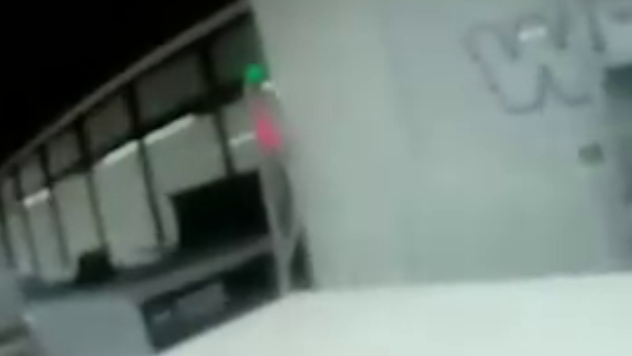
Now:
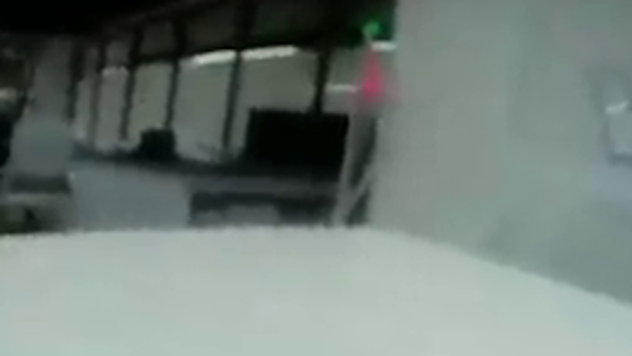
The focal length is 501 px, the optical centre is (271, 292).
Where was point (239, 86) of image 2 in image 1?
[152, 174]
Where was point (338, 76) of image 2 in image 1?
[237, 131]
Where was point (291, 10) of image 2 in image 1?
[171, 83]
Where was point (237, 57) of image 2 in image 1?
[140, 146]
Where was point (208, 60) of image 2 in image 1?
[115, 158]
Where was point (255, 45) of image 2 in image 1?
[153, 128]
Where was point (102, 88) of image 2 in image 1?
[31, 219]
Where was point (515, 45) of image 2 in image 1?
[384, 43]
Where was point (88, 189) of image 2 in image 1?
[47, 329]
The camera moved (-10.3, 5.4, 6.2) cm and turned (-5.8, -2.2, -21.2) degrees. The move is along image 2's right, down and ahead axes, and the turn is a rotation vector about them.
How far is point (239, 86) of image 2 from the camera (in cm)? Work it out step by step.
Match in image 1: (152, 174)
Lens distortion: too large to triangulate
Depth by eye ≈ 397.0 cm
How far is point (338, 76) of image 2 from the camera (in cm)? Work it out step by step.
Match in image 1: (237, 131)
Lens distortion: too large to triangulate
Depth by eye ≈ 333.5 cm
